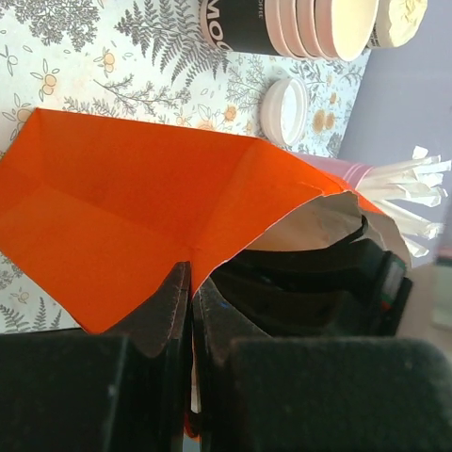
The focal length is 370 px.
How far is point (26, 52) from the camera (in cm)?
28.6
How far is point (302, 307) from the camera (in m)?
0.164
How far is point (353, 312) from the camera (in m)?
0.153
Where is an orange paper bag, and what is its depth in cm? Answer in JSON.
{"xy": [95, 202], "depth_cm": 20.3}
